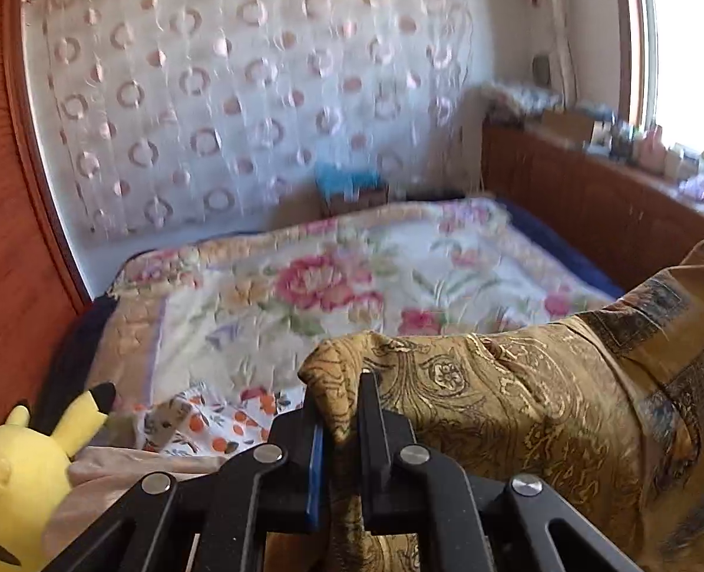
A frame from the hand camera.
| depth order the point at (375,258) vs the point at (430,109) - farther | point at (430,109) |
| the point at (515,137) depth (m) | 1.76 |
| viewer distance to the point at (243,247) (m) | 1.13 |
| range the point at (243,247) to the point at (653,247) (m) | 1.57 |
